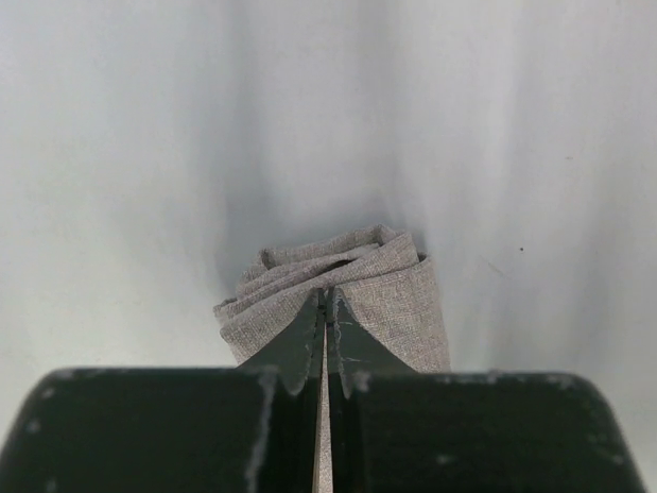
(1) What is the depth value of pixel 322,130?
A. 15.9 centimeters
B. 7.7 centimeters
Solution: A. 15.9 centimeters
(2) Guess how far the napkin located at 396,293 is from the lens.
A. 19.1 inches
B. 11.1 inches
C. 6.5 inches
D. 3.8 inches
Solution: C. 6.5 inches
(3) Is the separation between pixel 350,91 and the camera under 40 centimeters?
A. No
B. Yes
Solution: B. Yes
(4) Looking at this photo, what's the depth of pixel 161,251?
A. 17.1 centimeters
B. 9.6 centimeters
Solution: A. 17.1 centimeters
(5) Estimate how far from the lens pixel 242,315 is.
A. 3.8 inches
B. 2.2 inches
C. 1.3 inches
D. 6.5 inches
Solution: D. 6.5 inches
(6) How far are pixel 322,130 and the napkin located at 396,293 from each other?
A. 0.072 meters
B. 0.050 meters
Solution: A. 0.072 meters
